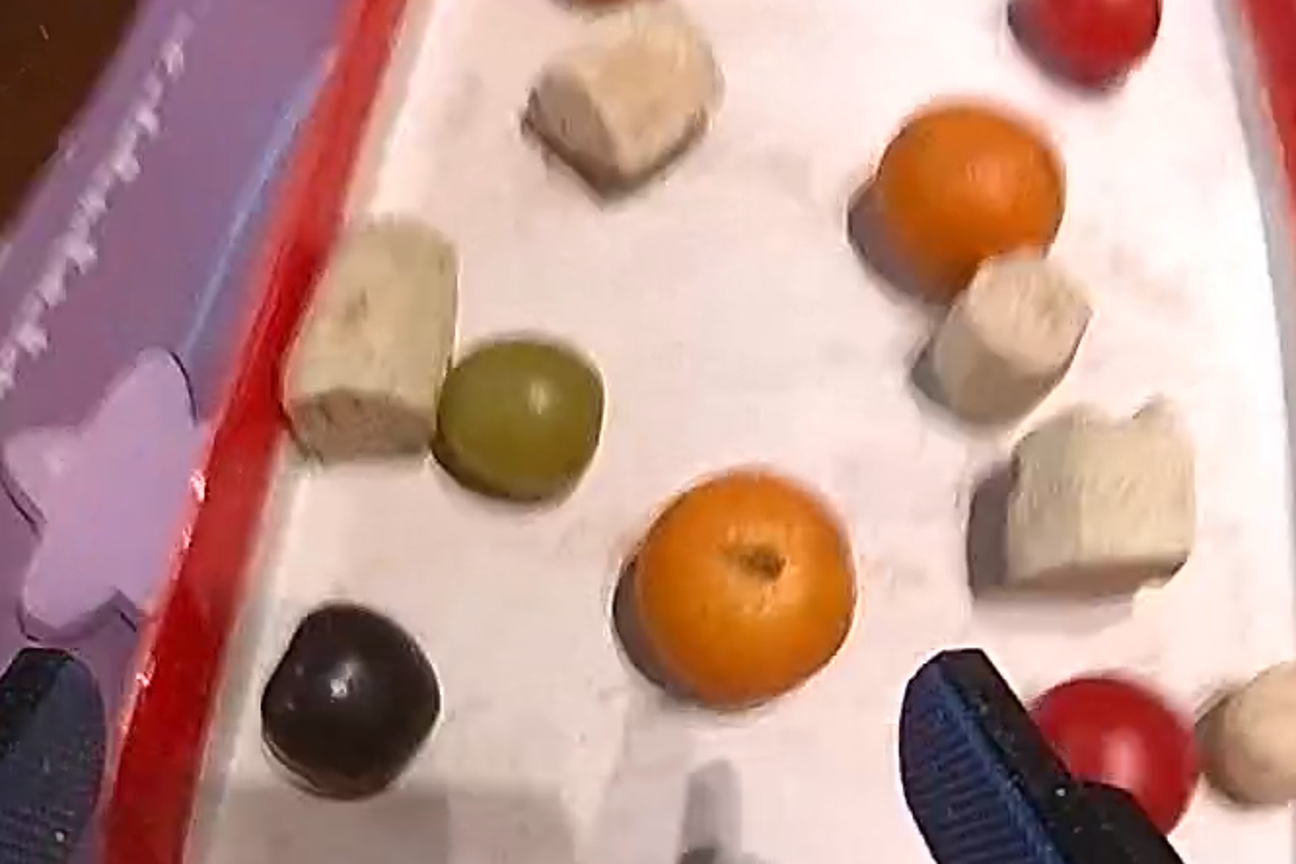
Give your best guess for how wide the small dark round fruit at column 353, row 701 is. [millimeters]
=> 26
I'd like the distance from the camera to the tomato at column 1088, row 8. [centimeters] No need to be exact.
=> 23
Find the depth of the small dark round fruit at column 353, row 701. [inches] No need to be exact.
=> 7
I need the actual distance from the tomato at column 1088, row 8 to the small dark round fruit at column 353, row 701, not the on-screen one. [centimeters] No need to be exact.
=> 20
